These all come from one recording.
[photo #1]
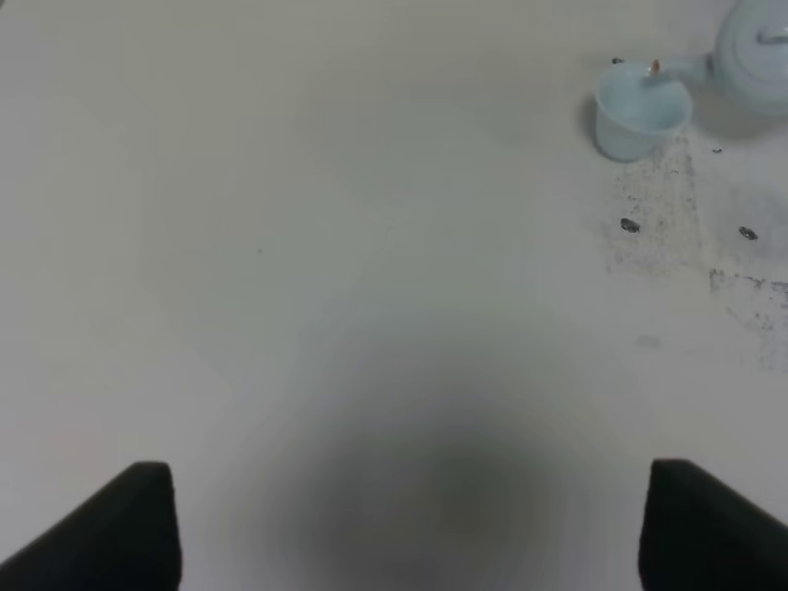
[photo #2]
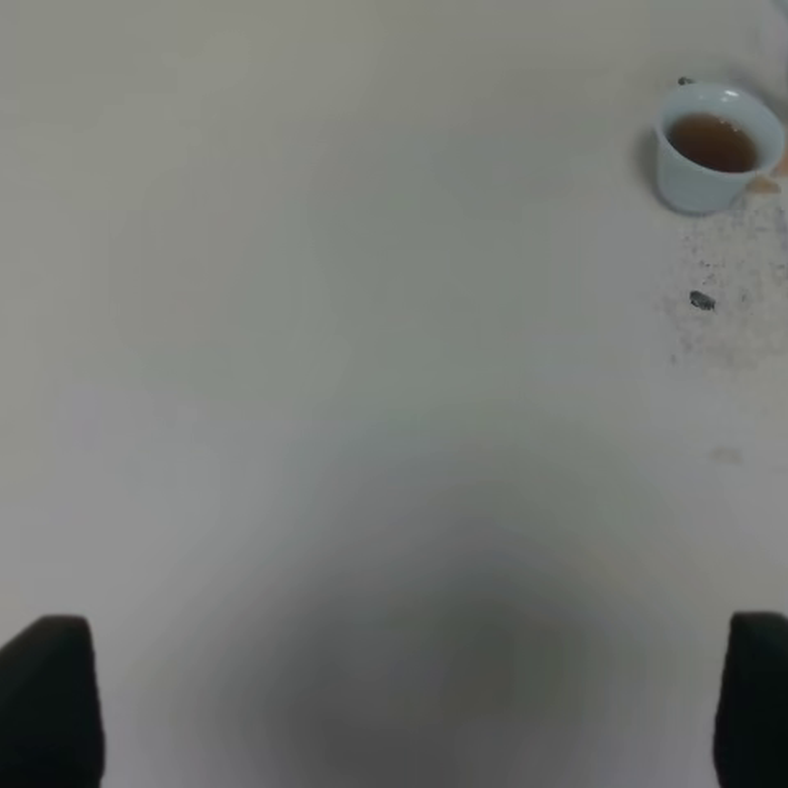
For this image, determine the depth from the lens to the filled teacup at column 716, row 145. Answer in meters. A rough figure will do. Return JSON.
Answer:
{"result_m": 0.47}
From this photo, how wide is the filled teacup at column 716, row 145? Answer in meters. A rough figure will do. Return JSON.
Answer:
{"result_m": 0.06}
